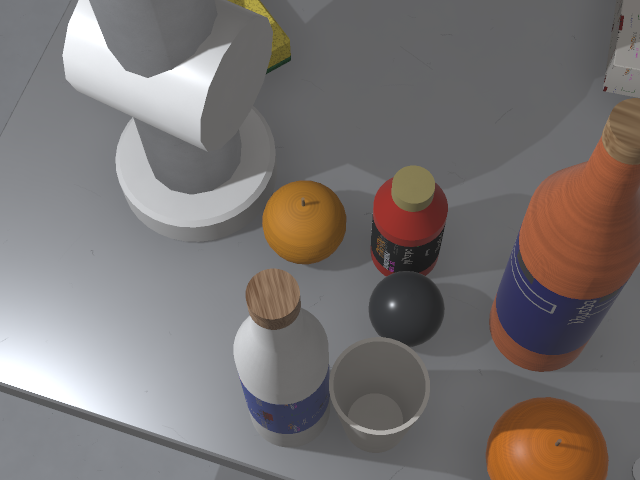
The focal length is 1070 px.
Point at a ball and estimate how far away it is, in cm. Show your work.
Pixel: (406, 308)
Edges: (371, 294), (442, 319)
Span in the image = sqrt((442 - 371)^2 + (319 - 294)^2) = 75 px
Real span ≈ 5.5 cm
Distance from the camera = focal length * real span / span in the image = 1070 * 5.5 / 75 = 78.5 cm
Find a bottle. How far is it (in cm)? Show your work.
Pixel: (282, 362)
Edges: (234, 359), (328, 356)
Span in the image = sqrt((328 - 234)^2 + (359 - 356)^2) = 94 px
Real span ≈ 5.8 cm
Distance from the camera = focal length * real span / span in the image = 1070 * 5.8 / 94 = 66.0 cm
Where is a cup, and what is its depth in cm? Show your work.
Pixel: (378, 392)
Edges: (359, 341), (402, 437)
Span in the image = sqrt((402 - 359)^2 + (437 - 341)^2) = 105 px
Real span ≈ 7.1 cm
Distance from the camera = focal length * real span / span in the image = 1070 * 7.1 / 105 = 72.4 cm
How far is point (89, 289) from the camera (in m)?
0.838
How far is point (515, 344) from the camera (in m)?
0.776
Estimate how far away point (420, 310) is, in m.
0.770
